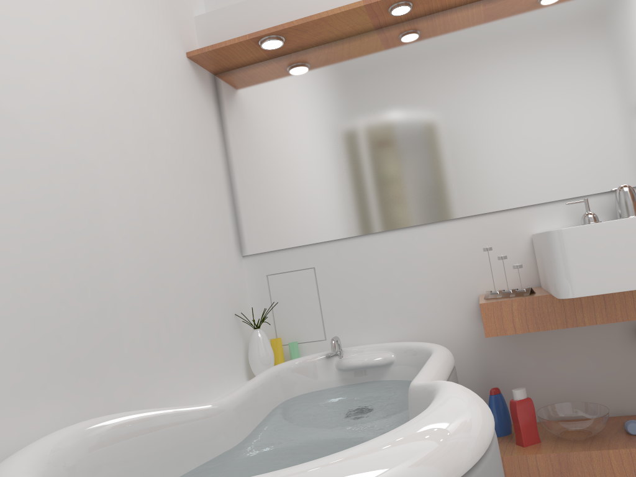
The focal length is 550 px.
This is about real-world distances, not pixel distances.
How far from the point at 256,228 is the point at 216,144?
428 mm

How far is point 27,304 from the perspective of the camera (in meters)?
1.34

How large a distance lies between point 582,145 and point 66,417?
2.05 meters

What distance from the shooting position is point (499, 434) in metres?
2.13

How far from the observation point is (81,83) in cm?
169

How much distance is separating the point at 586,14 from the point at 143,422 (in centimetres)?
219

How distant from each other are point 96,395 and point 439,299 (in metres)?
1.42

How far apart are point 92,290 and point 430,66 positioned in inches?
64.6

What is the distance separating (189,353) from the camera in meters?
2.01

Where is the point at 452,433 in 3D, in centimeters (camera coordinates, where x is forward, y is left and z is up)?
(85, -21, -30)

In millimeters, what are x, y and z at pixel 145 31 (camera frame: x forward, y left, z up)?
(2103, 660, 791)

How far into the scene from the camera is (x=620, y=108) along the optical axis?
2.16 m

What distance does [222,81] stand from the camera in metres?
2.64

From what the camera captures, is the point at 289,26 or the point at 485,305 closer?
the point at 485,305

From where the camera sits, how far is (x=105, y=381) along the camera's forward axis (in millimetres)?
1564

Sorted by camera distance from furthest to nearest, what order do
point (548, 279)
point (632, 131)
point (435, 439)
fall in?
1. point (632, 131)
2. point (548, 279)
3. point (435, 439)

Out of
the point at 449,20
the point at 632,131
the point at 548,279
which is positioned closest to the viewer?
the point at 548,279

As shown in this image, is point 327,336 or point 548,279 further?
point 327,336

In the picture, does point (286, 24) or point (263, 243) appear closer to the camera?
point (286, 24)

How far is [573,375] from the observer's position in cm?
220

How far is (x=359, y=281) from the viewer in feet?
8.05

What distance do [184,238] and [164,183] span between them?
8.9 inches

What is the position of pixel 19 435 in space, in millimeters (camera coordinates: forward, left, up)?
(1259, 682, -451)
